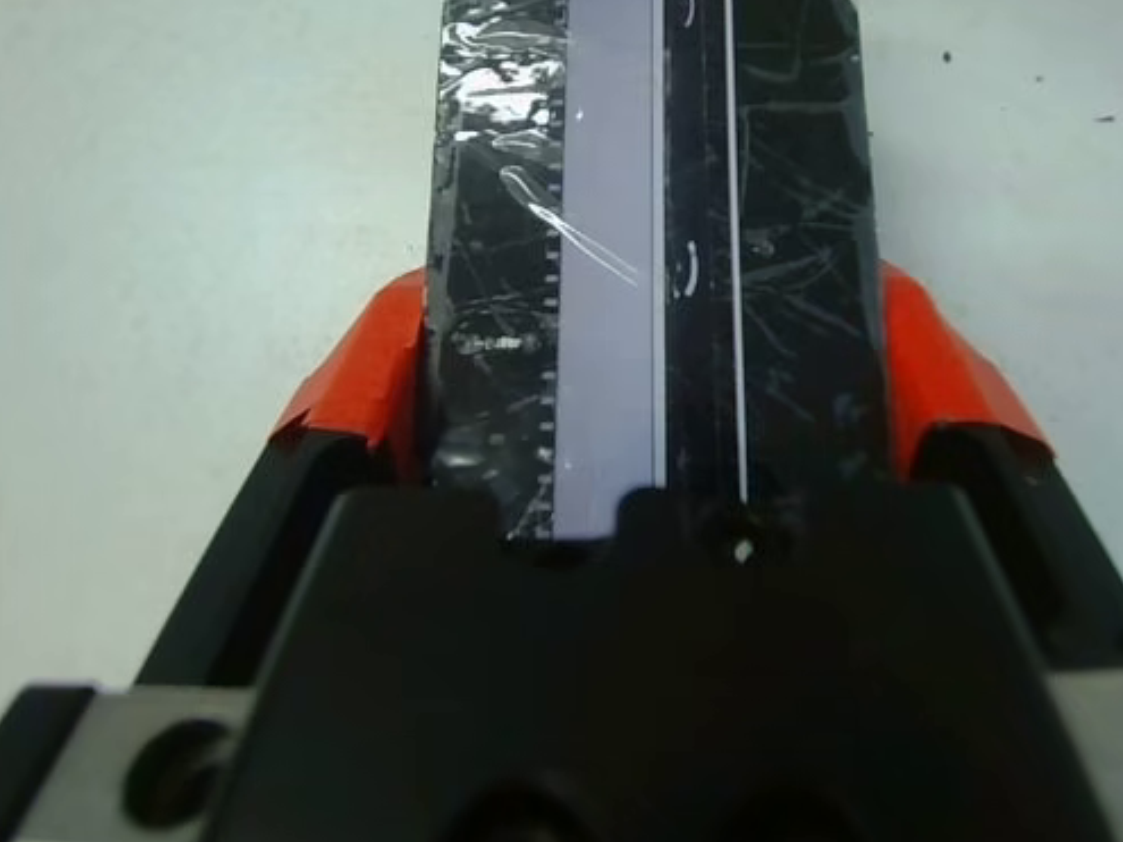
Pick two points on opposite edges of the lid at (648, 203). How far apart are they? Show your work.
Actual size ≈ 6.5 cm
Edges: (433, 211), (870, 196)
Size in pixels = √((870 - 433)² + (211 - 196)²) = 437 px
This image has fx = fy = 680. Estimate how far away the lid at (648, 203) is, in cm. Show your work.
Depth = focal length × actual size / size in pixels = 680 × 6.5 / 437 = 10.1 cm
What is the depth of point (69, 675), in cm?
11.9
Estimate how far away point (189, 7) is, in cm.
16.4
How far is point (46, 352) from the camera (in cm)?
13.9
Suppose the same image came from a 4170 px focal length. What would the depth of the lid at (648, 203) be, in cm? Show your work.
Depth = focal length × actual size / size in pixels = 4170 × 6.5 / 437 = 62.0 cm
